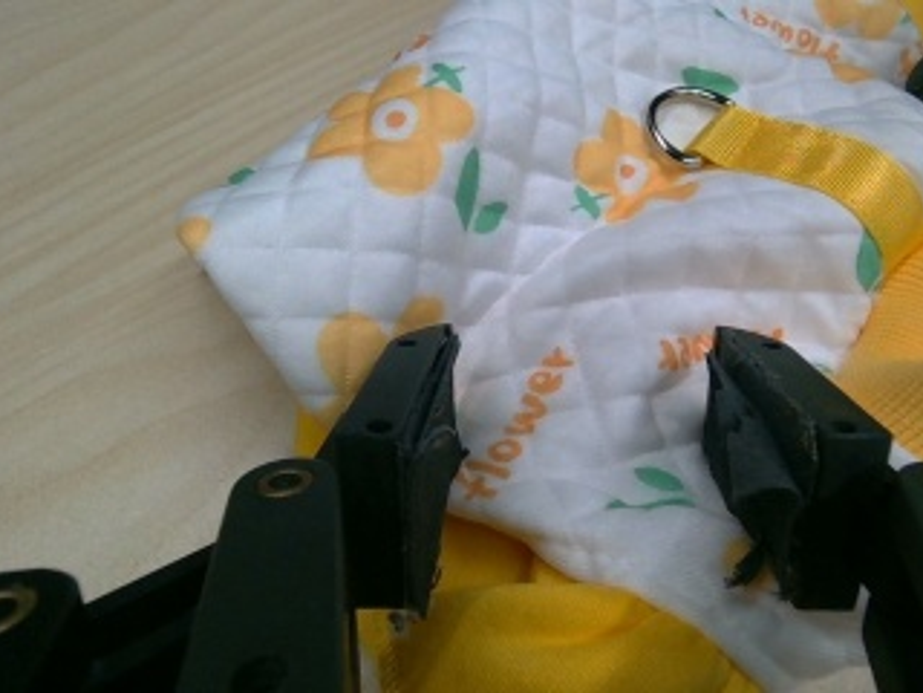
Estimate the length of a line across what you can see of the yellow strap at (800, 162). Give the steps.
Actual span ≈ 4.6 cm
Edges: (721, 108), (921, 244)
Span in the image = √((921 − 721)² + (244 − 108)²) = 242 px
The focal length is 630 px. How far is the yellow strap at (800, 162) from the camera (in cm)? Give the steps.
Distance = focal length × actual span / span in the image = 630 × 4.6 / 242 = 12.0 cm
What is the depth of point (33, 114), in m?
0.16
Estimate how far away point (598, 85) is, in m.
0.13
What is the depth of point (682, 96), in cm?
13.1
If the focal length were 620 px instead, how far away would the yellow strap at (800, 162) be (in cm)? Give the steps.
Distance = focal length × actual span / span in the image = 620 × 4.6 / 242 = 11.8 cm
